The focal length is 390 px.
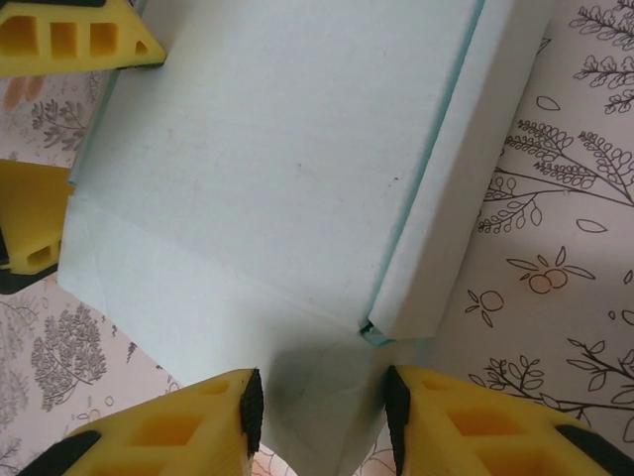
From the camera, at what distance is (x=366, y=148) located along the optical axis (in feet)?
0.284

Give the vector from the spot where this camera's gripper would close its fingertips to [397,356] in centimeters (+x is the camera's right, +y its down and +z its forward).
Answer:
(1.8, -0.7, 0.1)

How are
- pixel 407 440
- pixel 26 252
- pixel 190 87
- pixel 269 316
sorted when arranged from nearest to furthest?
1. pixel 407 440
2. pixel 269 316
3. pixel 190 87
4. pixel 26 252

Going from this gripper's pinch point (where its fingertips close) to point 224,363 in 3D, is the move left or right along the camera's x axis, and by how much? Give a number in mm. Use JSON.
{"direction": "left", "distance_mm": 27}

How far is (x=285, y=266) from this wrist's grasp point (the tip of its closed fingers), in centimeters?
3.0

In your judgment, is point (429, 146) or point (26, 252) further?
point (26, 252)

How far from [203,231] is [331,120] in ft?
0.161

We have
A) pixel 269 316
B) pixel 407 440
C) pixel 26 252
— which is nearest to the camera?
pixel 407 440

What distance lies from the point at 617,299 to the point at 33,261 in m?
0.203

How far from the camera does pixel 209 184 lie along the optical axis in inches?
4.50

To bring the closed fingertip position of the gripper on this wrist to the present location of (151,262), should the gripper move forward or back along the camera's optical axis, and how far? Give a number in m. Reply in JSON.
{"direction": "forward", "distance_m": 0.033}

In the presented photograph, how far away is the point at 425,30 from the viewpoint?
83mm

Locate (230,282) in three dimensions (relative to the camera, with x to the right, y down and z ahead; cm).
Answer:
(-2.4, 1.2, 10.5)

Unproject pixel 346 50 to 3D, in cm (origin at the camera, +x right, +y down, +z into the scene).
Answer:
(0.6, -4.6, 9.5)

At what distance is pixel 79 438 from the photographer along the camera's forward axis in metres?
0.061

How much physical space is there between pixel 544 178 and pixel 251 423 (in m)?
0.097

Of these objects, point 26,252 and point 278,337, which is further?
point 26,252

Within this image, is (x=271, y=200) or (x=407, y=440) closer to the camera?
(x=407, y=440)

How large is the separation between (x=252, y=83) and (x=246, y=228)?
43 millimetres

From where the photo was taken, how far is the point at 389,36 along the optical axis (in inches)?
3.48

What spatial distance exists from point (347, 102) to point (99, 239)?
0.109 m

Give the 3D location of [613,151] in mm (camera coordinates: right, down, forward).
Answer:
(75, -22, 98)

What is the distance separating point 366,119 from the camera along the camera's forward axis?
88 millimetres

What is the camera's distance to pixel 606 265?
94mm

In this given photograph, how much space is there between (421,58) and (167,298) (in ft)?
0.320

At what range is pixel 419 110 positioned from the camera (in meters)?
0.081

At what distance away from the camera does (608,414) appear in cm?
8.8
